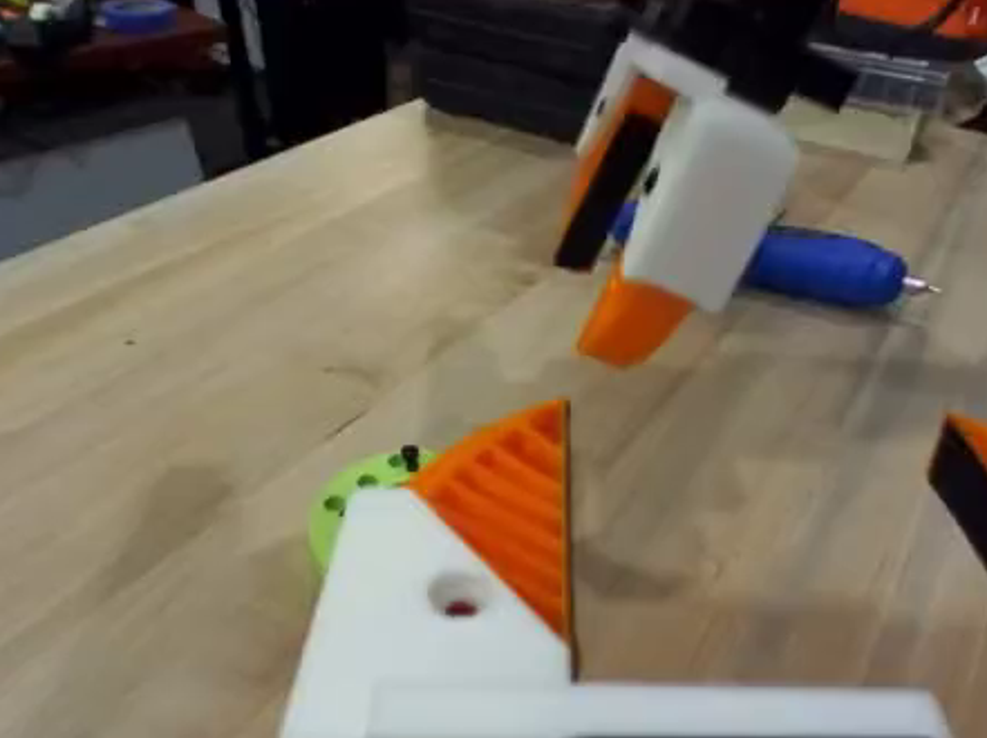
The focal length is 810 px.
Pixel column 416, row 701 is 9 inches above the table.
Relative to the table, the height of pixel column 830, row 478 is 0 inches.
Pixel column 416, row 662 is 9 inches above the table.
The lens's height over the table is 11 inches.
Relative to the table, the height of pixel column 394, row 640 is 9 inches.
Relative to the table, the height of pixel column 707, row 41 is 9 inches.
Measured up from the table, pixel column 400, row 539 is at 9 inches.
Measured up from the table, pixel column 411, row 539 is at 9 inches.
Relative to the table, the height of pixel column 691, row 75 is 9 inches.
